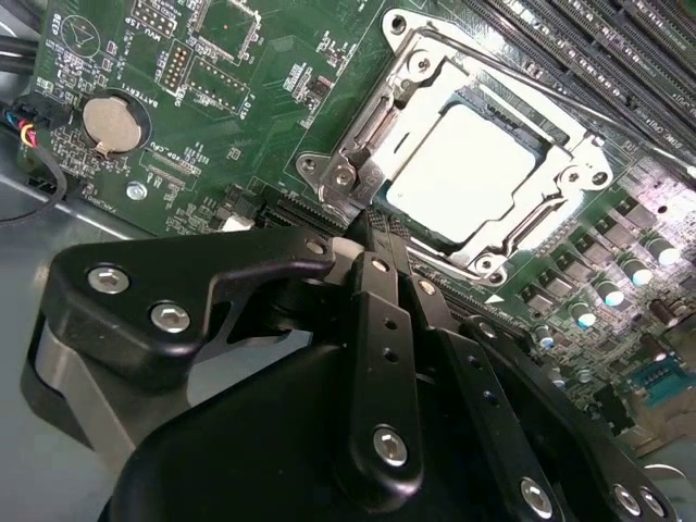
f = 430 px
Operator: How far is the cpu cover near (560, 163) from where the picture was taken?
Robot: Roughly 15.2 cm
Operator: how far the coin battery near (112, 122) from the cpu cover near (560, 163)
Robot: Roughly 15.8 cm
Operator: How far into the scene is point (568, 407), counting from the camera?
Robot: Roughly 9.9 cm
Operator: Verify: the coin battery near (112, 122) has smaller depth from the camera than point (187, 493). Answer yes or no.
Robot: No
Operator: Which is more close to camera, point (201, 85) or point (405, 395)?
Robot: Point (405, 395)
Operator: Is point (137, 274) farther from the camera than point (276, 87), or is it the other way around?
Robot: Point (276, 87)
Operator: Where along the depth axis is point (135, 222), counting from the camera?
Robot: Roughly 17.7 cm
